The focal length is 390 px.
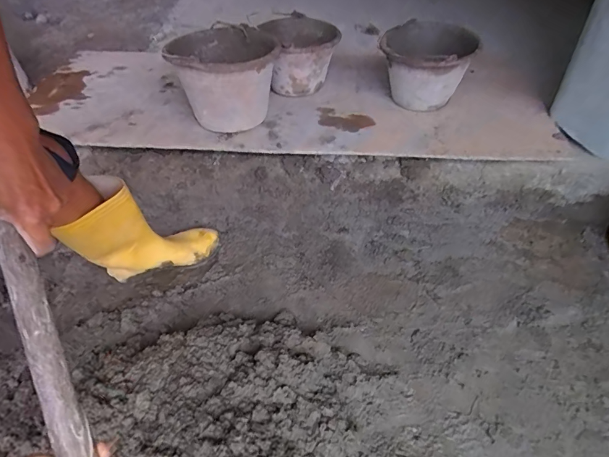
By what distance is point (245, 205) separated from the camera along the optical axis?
1.030 metres

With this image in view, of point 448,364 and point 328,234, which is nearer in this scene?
point 448,364

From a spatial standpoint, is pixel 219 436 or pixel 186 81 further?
pixel 186 81

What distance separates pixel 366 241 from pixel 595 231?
0.610 meters

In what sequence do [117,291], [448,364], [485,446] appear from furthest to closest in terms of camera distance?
[117,291], [448,364], [485,446]

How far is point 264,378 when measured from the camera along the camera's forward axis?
0.723m

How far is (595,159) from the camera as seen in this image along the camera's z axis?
0.996m

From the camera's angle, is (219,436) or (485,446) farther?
(485,446)

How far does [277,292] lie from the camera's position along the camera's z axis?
3.114 ft

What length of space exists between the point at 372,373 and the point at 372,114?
64.7 cm

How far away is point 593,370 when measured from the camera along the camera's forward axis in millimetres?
826

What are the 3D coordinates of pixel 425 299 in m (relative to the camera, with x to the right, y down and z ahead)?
(0.292, 0.173, 0.942)

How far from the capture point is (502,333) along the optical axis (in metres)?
0.883

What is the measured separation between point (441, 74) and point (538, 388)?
739mm

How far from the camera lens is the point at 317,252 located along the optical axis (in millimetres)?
1006

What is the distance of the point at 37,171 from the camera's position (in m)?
0.398

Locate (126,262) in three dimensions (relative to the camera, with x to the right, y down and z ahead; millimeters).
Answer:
(-400, 77, 872)

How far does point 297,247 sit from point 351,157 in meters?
0.270

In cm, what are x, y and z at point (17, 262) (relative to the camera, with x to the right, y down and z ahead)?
(-28.6, 3.4, 38.7)

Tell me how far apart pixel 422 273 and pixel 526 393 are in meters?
0.330

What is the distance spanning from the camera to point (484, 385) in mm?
820

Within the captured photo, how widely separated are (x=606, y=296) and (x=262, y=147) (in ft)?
2.921

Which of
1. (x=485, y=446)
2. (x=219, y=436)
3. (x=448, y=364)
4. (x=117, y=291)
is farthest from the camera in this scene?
(x=117, y=291)
